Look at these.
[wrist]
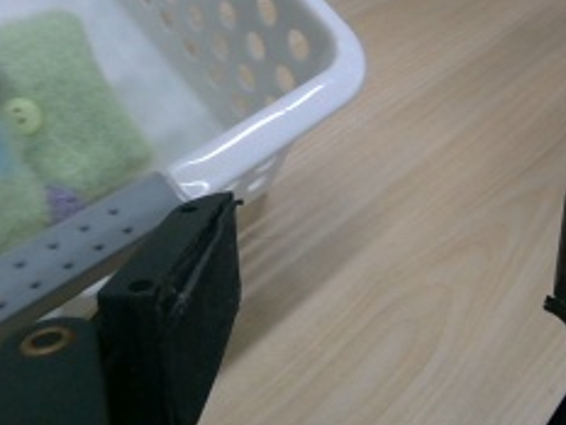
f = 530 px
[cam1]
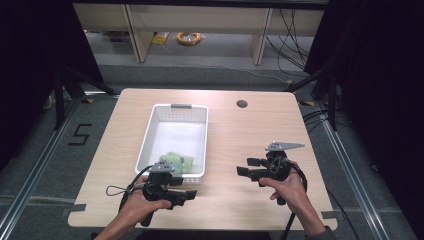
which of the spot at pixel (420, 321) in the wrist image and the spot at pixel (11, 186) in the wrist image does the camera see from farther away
The spot at pixel (420, 321) in the wrist image

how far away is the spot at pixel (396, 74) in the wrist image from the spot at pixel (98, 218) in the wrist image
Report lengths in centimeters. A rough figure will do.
Around 19 cm

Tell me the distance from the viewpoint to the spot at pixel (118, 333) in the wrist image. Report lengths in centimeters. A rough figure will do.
Around 7 cm

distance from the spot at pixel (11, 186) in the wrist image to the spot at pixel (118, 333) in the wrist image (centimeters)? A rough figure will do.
Around 10 cm

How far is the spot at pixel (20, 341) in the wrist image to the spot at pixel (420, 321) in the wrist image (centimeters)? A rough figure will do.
Around 16 cm

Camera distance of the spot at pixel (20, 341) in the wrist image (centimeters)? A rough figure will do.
Around 7 cm

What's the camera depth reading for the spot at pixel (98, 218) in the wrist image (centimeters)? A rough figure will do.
Around 11 cm

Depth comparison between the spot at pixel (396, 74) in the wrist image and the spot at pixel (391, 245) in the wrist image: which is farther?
The spot at pixel (396, 74) in the wrist image

